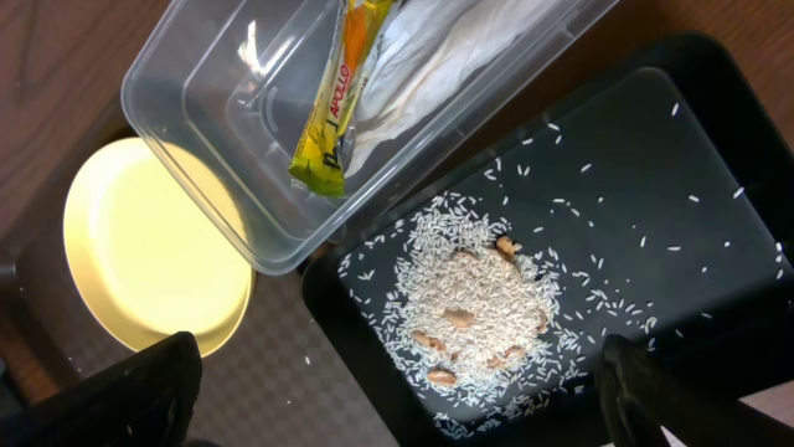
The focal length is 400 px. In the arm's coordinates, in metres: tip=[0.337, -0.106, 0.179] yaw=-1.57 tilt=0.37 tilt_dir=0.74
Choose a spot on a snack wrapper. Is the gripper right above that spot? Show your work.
Snack wrapper: pixel (315, 167)
Going straight down, the gripper lands at: (463, 231)
Gap right in the picture ≈ -0.085 m
Gap up in the picture ≈ 0.044 m
Picture right, in the arm's axes = (cos(yaw), sin(yaw)) = (cos(-1.57), sin(-1.57)) = (0.001, -1.000)
Picture up, in the arm's axes = (-sin(yaw), cos(yaw)) = (1.000, 0.001)
Move = gap right × picture right + gap up × picture up = -0.085 × (0.001, -1.000) + 0.044 × (1.000, 0.001) = (0.044, 0.085) m
New position = tip + move = (0.337, -0.106) + (0.044, 0.085) = (0.381, -0.021) m
Distance to move = √(0.044² + 0.085²) = 0.096 m
Lined up (within 0.02 m)? 0.096 ≥ 0.02, so no
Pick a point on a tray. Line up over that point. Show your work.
Tray: pixel (663, 123)
Going straight down, the gripper lands at: (463, 231)
Gap right in the picture ≈ 0.112 m
Gap up in the picture ≈ 0.070 m
Picture right, in the arm's axes = (cos(yaw), sin(yaw)) = (cos(-1.57), sin(-1.57)) = (0.001, -1.000)
Picture up, in the arm's axes = (-sin(yaw), cos(yaw)) = (1.000, 0.001)
Move = gap right × picture right + gap up × picture up = 0.112 × (0.001, -1.000) + 0.070 × (1.000, 0.001) = (0.070, -0.112) m
New position = tip + move = (0.337, -0.106) + (0.070, -0.112) = (0.407, -0.218) m
Distance to move = √(0.070² + (-0.112)²) = 0.132 m
Lined up to begin with (within 0.02 m)? 0.132 ≥ 0.02, so no
